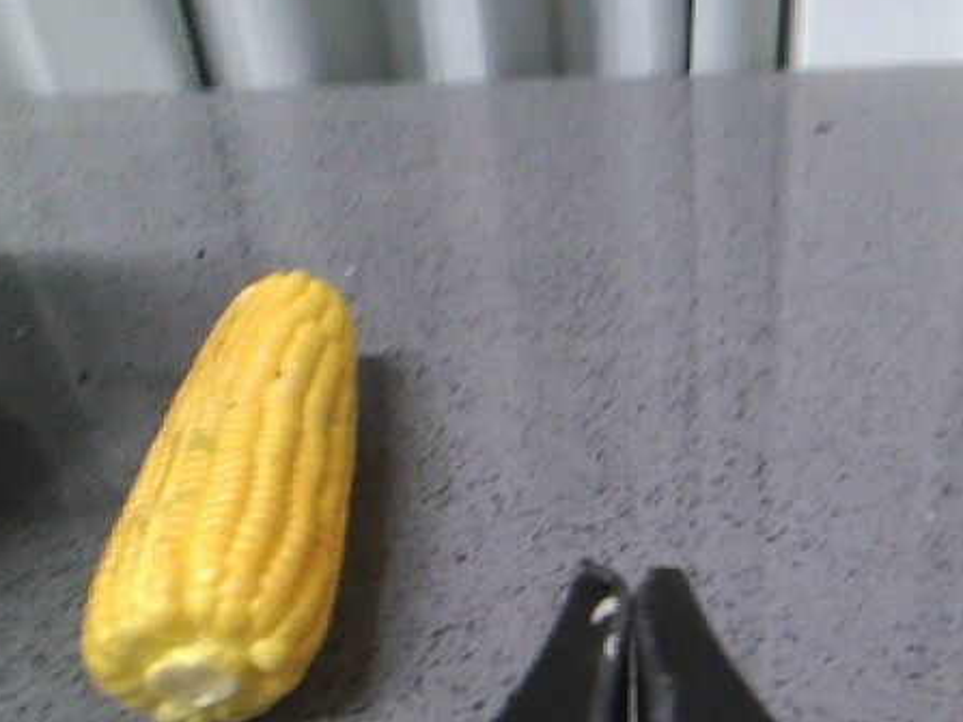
Relative to the jaws, the side-to-side position of the corn at pixel (x=216, y=582) is 8.5 centimetres left.
Ignoring sideways offset, the corn at pixel (x=216, y=582) is ahead of the fingertips along the tool axis by 9.2 centimetres.
